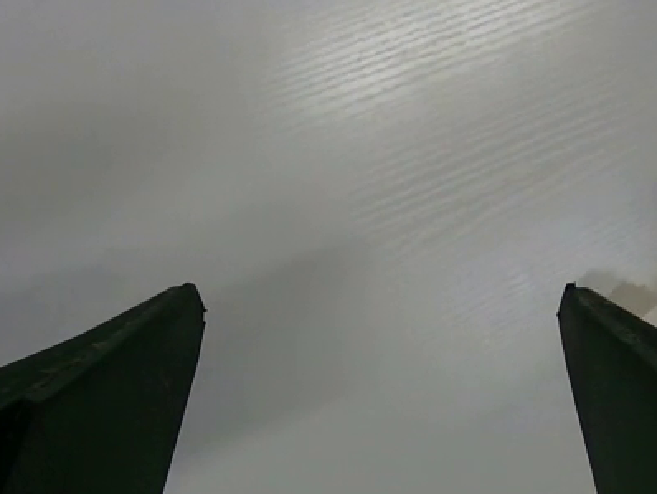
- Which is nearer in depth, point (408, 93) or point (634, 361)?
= point (634, 361)
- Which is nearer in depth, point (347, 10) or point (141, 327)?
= point (141, 327)
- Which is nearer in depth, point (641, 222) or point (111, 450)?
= point (111, 450)
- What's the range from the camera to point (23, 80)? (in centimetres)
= 24.5
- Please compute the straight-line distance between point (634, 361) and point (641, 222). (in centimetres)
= 22.2
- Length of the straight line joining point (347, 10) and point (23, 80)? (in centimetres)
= 12.2
